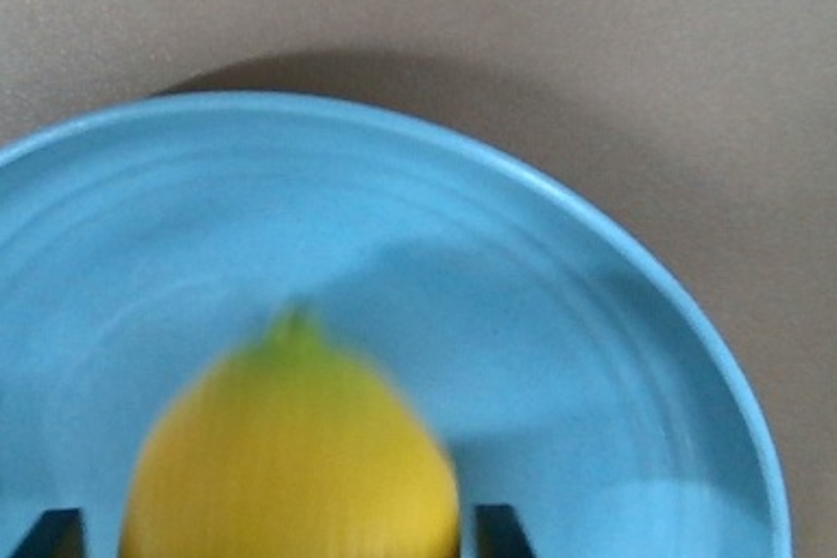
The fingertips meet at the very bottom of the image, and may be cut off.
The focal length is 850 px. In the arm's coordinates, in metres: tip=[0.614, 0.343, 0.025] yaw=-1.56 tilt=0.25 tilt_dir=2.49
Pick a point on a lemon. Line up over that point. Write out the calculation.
Lemon: at (288, 550)
Spot straight below the gripper: (281, 532)
Error right in the image ≈ 0.007 m
Error up in the image ≈ 0.018 m (as if seen from straight overhead; perspective puts the point's pixel below the landing spot)
Image right, in the arm's axes = (cos(yaw), sin(yaw)) = (cos(-1.56), sin(-1.56)) = (0.011, -1.000)
Image up, in the arm's axes = (-sin(yaw), cos(yaw)) = (1.000, 0.011)
Move = error right × image right + error up × image up = 0.007 × (0.011, -1.000) + 0.018 × (1.000, 0.011) = (0.018, -0.007) m
Target = tip + move = (0.614, 0.343) + (0.018, -0.007) = (0.632, 0.336) m
Distance to move = √(0.018² + (-0.007)²) = 0.019 m
Lined up before moving (within 0.02 m)? 0.019 < 0.02, so yes
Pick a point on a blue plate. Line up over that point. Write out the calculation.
Blue plate: at (70, 310)
Spot straight below the gripper: (281, 532)
Error right in the image ≈ -0.053 m
Error up in the image ≈ 0.033 m
Image right, in the arm's axes = (cos(yaw), sin(yaw)) = (cos(-1.56), sin(-1.56)) = (0.011, -1.000)
Image up, in the arm's axes = (-sin(yaw), cos(yaw)) = (1.000, 0.011)
Move = error right × image right + error up × image up = -0.053 × (0.011, -1.000) + 0.033 × (1.000, 0.011) = (0.032, 0.053) m
Target = tip + move = (0.614, 0.343) + (0.032, 0.053) = (0.646, 0.396) m
Distance to move = √(0.032² + 0.053²) = 0.062 m
Lined up before moving (within 0.02 m)? 0.062 ≥ 0.02, so no
